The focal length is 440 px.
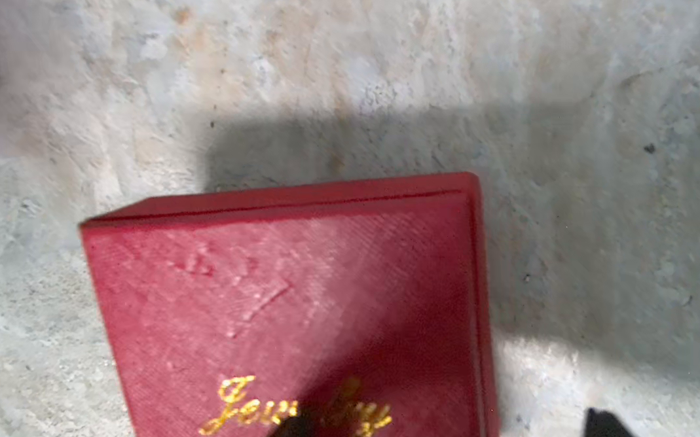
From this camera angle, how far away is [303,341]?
0.095m

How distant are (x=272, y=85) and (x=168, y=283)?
53 mm

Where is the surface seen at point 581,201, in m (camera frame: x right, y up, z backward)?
(0.059, 0.004, -0.102)

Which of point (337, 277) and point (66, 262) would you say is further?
point (66, 262)

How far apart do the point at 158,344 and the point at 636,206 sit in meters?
0.113

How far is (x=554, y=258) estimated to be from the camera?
108 millimetres

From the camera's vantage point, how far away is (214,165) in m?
0.134

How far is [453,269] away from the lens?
8.2cm

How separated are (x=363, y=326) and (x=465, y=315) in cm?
2.0

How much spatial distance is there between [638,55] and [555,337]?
0.232 feet

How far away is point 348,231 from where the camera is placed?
0.085 meters

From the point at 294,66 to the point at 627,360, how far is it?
0.376 feet

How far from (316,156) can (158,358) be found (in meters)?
0.056

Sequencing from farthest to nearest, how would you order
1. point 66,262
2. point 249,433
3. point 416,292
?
point 66,262 → point 249,433 → point 416,292

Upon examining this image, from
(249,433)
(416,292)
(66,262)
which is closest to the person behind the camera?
(416,292)

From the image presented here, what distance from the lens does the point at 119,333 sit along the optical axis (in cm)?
10.7

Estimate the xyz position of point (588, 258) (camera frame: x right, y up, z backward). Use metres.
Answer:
(0.062, -0.010, -0.105)

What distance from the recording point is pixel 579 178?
10.1 centimetres

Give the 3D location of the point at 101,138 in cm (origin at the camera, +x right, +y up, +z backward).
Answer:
(-7.0, 2.2, -14.4)

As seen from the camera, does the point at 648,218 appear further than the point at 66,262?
No

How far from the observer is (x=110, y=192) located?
148mm

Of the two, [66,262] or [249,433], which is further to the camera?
[66,262]

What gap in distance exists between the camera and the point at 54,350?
0.173 metres
